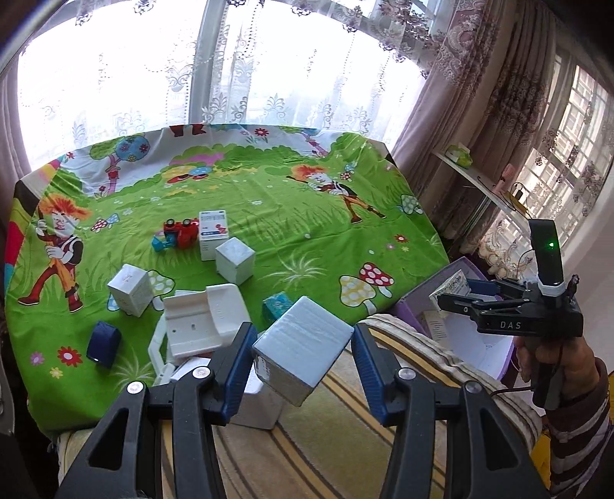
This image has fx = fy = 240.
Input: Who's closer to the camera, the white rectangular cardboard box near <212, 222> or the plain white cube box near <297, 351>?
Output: The plain white cube box, I think.
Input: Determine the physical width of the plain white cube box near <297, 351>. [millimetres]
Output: Looks like 33mm.
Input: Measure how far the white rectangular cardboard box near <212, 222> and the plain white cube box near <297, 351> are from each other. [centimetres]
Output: approx 27.1cm
